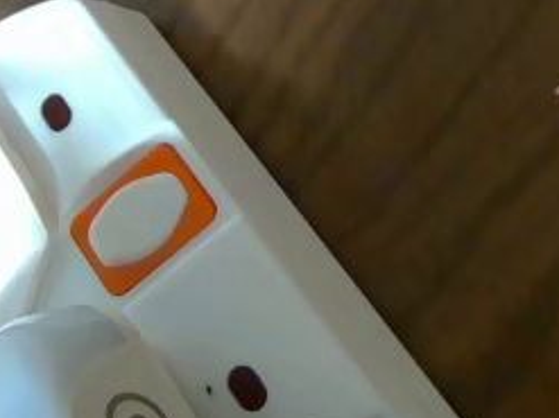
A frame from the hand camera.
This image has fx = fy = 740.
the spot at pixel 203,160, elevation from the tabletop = 0.017 m
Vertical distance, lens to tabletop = 0.109 m
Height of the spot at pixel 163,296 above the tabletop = 0.024 m
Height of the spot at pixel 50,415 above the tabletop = 0.054 m
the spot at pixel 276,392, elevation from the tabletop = 0.022 m
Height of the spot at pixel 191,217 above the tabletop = 0.020 m
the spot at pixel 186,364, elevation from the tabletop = 0.025 m
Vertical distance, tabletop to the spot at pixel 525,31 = 0.000 m
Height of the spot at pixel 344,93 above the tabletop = 0.000 m
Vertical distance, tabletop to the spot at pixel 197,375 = 0.025 m
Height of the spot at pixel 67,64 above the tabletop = 0.021 m
